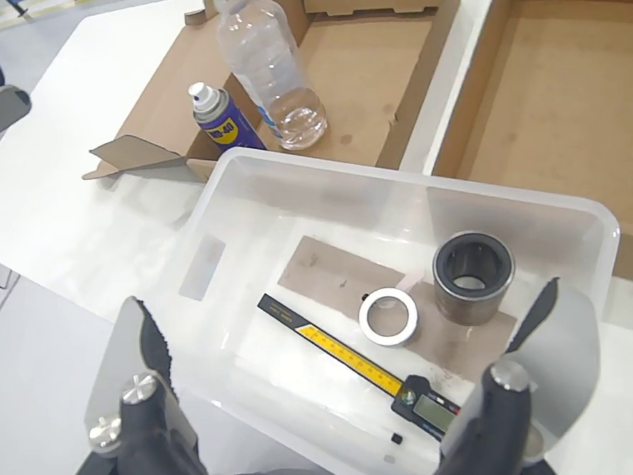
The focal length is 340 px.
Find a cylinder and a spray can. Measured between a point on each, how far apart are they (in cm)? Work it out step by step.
Cylinder: pixel (473, 266), depth ≈ 25.2 cm
Spray can: pixel (216, 111), depth ≈ 33.1 cm
Difference in the image plane ≈ 26.7 cm
Depth difference = 33.1 − 25.2 = 7.9 cm
Straight-line distance = √(difference in the image plane² + depth difference²) = √(26.7² + 7.9²) = 27.8 cm
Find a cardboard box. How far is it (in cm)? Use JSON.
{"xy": [626, 72], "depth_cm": 30.3}
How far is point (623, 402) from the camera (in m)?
0.232
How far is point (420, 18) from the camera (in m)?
0.407
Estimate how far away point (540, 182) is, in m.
0.299
